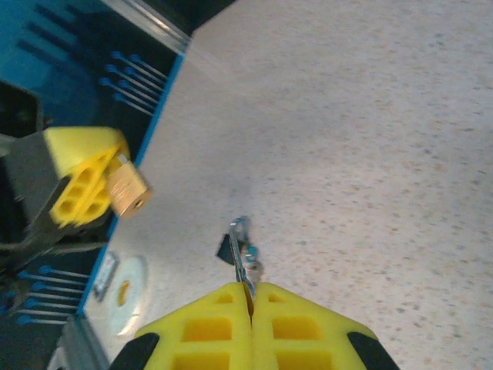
[request] Can I get the width of the brass lock located at (x=128, y=193)? Report lengths in centimeters.
[reply] around 2.3 cm
